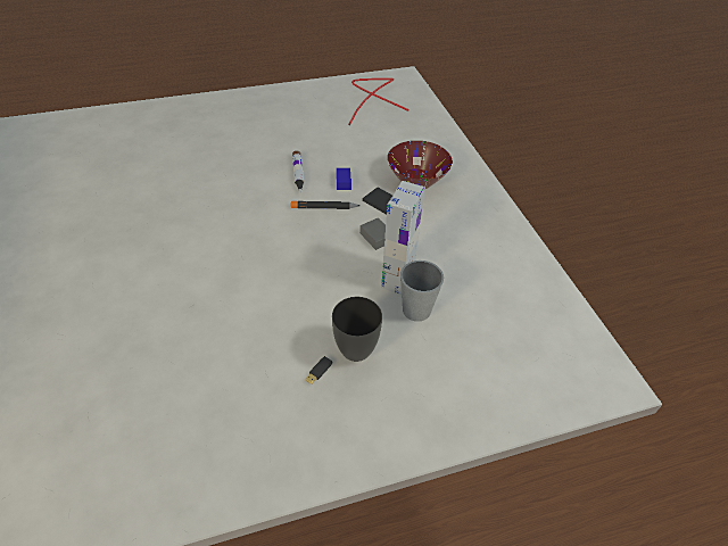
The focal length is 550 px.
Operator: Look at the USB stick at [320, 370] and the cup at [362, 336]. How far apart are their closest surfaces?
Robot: 1.8cm
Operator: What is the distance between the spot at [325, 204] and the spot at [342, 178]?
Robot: 8.0cm
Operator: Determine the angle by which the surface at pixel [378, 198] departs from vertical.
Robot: 89 degrees
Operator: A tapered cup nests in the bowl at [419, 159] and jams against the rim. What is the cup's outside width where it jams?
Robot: 12.8cm
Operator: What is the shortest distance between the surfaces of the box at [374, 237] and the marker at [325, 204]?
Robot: 5.8cm
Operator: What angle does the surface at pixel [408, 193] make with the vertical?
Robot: 90 degrees
